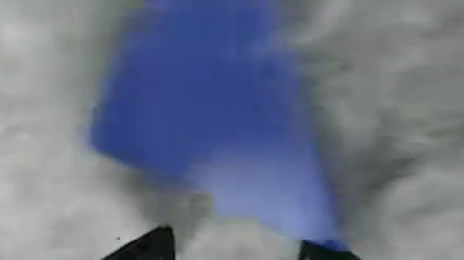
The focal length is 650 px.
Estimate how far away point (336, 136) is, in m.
0.11
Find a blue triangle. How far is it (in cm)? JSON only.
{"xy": [201, 110], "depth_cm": 10.9}
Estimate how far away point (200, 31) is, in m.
0.10
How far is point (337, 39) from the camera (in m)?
0.10
